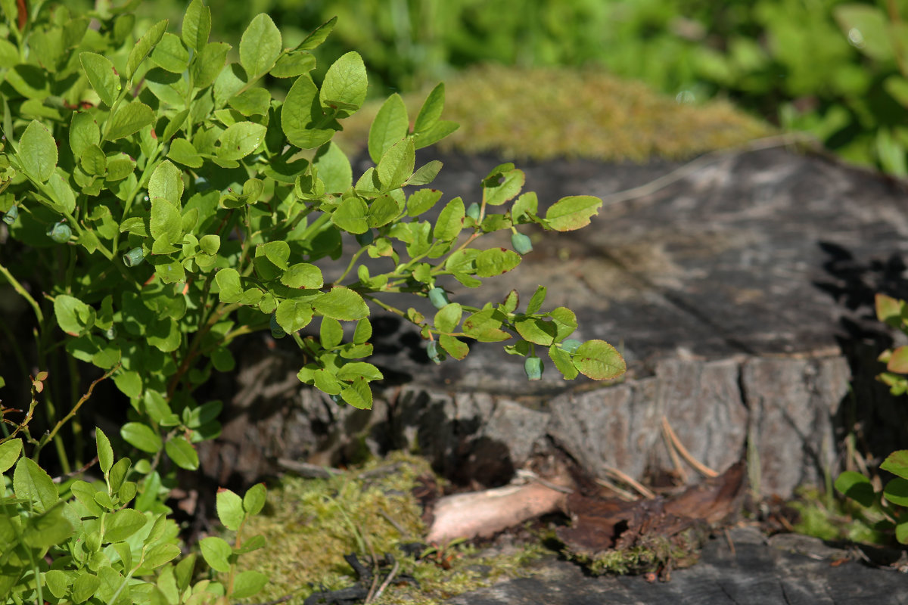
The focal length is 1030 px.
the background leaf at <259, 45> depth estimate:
33.5 centimetres
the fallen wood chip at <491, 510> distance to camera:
43.4 centimetres
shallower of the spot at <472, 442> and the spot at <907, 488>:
The spot at <907, 488>
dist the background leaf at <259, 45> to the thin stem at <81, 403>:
13.7 centimetres
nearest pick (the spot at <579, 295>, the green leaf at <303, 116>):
The green leaf at <303, 116>
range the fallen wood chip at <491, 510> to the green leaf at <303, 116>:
19.2 centimetres
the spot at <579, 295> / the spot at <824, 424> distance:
13.2 centimetres
